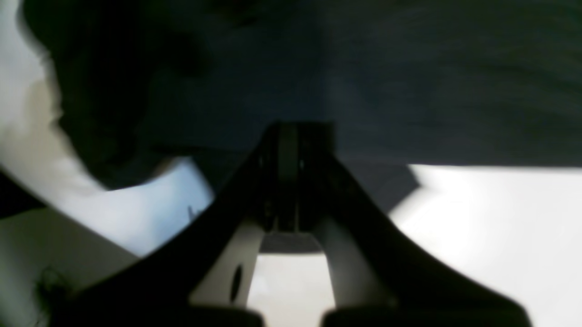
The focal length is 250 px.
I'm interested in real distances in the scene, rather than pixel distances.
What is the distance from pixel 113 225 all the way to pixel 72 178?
0.056 metres

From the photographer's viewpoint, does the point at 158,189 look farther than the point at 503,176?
Yes

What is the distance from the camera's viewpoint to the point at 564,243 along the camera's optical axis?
13.8 centimetres

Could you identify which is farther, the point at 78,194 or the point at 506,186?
the point at 78,194

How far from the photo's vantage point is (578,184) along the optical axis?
0.424 ft

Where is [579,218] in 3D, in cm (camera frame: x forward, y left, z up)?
(13.3, -15.8, -3.0)

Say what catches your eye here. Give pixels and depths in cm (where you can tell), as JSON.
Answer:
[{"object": "t-shirt", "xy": [409, 90]}, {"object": "table", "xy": [500, 218], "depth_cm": 14.4}]

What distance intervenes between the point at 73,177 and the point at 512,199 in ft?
1.086

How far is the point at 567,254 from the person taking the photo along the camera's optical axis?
0.458 ft

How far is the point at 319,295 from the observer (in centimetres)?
19.2

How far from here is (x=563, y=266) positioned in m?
0.142

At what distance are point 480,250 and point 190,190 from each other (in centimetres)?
20.0

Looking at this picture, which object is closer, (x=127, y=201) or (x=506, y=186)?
(x=506, y=186)

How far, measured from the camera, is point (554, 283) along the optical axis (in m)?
0.145

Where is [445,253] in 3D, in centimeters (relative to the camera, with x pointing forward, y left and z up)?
(15.7, -9.8, -5.7)

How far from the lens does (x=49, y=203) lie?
240 mm

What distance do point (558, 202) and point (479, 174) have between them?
0.145 ft

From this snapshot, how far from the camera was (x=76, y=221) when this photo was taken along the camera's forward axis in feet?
0.780
